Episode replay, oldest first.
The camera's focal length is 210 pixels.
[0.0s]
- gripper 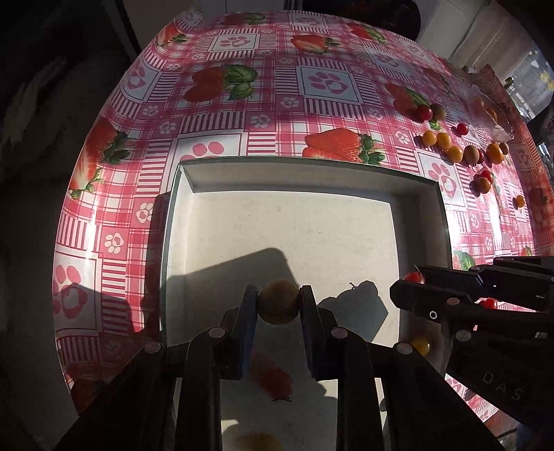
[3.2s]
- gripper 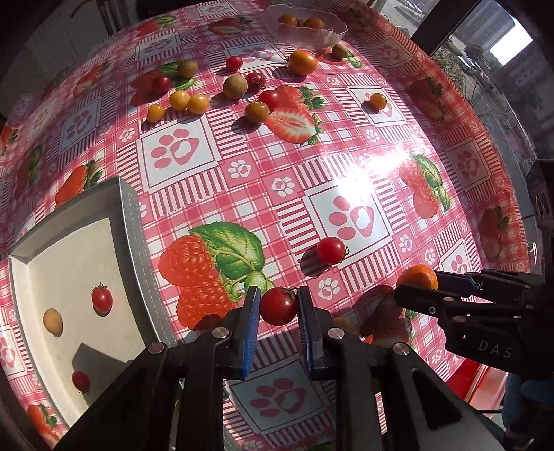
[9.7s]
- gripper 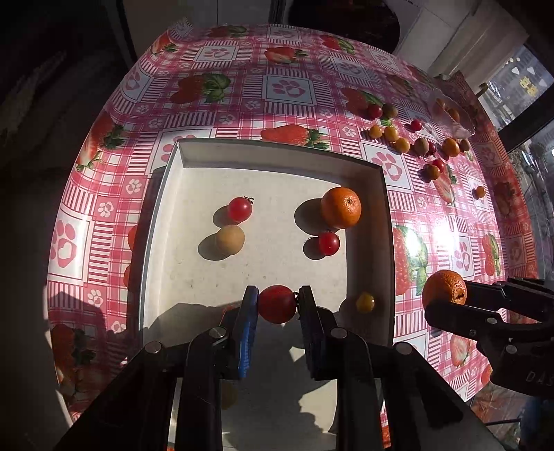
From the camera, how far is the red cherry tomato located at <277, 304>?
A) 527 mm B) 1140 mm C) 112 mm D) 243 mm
C
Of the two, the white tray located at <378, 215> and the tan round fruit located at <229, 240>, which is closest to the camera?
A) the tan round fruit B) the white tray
A
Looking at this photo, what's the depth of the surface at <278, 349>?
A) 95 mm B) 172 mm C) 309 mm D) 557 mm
B
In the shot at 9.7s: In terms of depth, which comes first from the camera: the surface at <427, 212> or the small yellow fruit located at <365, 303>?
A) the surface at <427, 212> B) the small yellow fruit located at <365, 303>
B
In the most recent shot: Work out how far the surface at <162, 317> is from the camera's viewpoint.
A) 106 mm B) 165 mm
B
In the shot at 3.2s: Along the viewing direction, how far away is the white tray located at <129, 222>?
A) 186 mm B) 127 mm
B
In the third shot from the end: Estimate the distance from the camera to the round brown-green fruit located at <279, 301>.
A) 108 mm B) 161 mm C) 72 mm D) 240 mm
A
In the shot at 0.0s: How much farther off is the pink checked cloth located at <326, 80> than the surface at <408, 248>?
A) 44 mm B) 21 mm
A
